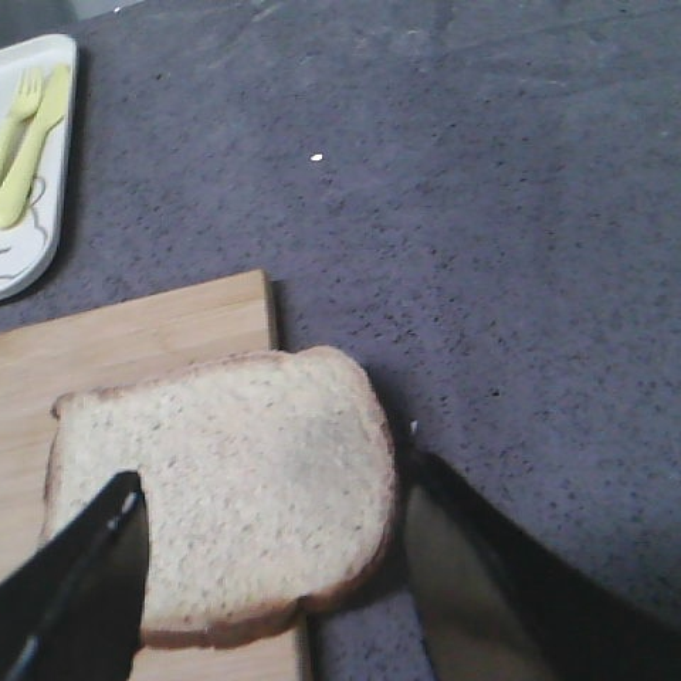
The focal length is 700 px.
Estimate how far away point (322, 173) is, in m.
0.397
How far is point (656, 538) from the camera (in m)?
0.240
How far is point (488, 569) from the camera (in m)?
0.079
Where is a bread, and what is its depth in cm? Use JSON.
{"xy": [261, 450], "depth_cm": 26.3}
